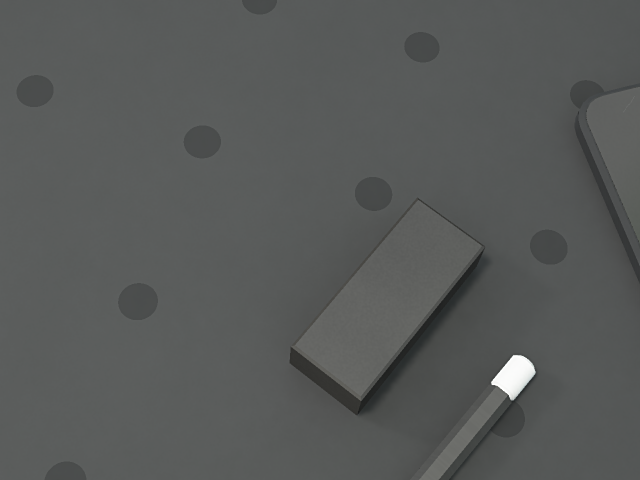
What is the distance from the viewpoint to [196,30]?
1.241ft

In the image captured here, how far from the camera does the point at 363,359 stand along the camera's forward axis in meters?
0.320

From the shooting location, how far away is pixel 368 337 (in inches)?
12.71

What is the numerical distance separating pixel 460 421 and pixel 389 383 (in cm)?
2.3

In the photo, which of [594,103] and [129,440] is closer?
[129,440]

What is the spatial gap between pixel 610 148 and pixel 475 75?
0.160ft

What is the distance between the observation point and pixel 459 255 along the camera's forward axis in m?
0.334

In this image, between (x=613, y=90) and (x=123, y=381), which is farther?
(x=613, y=90)

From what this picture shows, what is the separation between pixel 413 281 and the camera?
12.98 inches

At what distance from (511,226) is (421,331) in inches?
1.85

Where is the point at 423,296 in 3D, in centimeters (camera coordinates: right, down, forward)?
(2.9, 1.6, 32.8)

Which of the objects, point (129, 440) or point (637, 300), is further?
point (637, 300)

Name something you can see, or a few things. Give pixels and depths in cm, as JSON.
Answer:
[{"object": "block", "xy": [385, 305], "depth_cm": 32.7}]

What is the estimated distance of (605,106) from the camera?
0.365 metres

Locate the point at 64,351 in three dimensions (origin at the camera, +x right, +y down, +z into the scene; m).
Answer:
(-0.072, 0.031, 0.335)

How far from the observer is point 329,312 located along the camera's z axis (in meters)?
0.325

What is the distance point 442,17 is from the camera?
15.13 inches

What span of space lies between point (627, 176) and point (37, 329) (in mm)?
179
